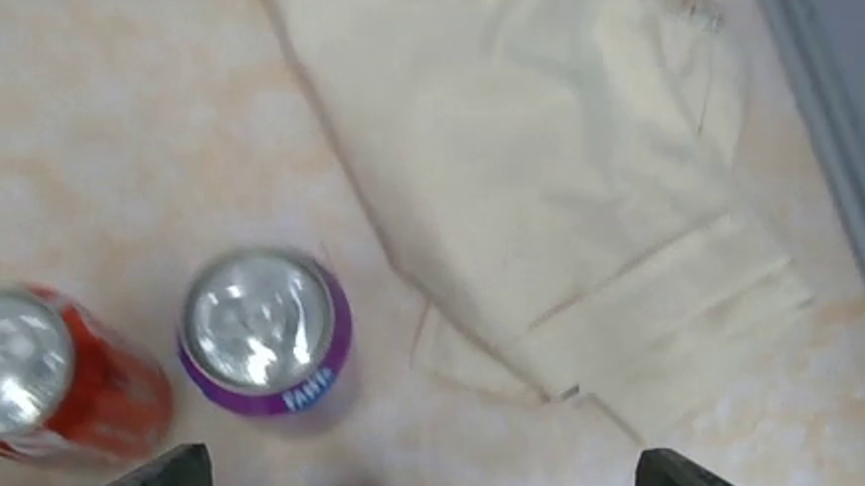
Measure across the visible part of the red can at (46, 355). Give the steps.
Real size ~ 6.1 cm
Edges: (40, 460), (50, 290)
Size in the image = sqrt((50 - 40)**2 + (460 - 290)**2) = 170 px
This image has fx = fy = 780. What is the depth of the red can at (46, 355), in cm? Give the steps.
Depth = focal length * real size / size in the image = 780 * 6.1 / 170 = 28.0 cm
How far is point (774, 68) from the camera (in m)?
0.439
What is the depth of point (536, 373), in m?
0.367
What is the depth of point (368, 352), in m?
0.391
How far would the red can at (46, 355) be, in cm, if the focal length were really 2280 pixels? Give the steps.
Depth = focal length * real size / size in the image = 2280 * 6.1 / 170 = 81.8 cm
